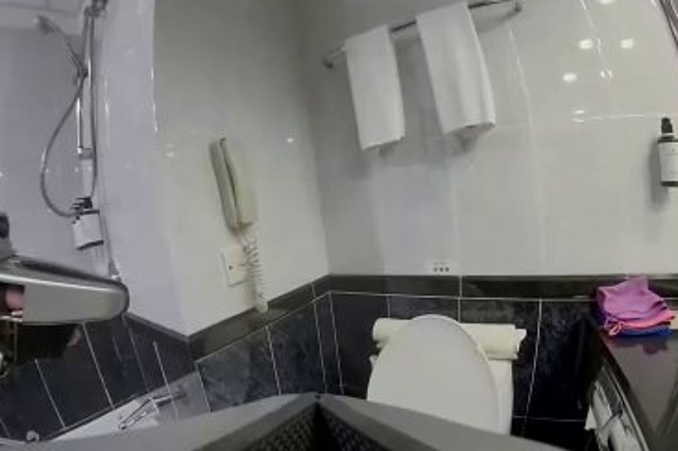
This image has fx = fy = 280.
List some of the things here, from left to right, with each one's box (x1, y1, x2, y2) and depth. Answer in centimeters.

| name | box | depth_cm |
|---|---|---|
| beige wall telephone | [211, 139, 268, 311] | 61.4 |
| white towel | [345, 26, 405, 150] | 69.1 |
| rolled white towel | [371, 318, 527, 360] | 65.0 |
| white towel | [418, 2, 495, 135] | 56.9 |

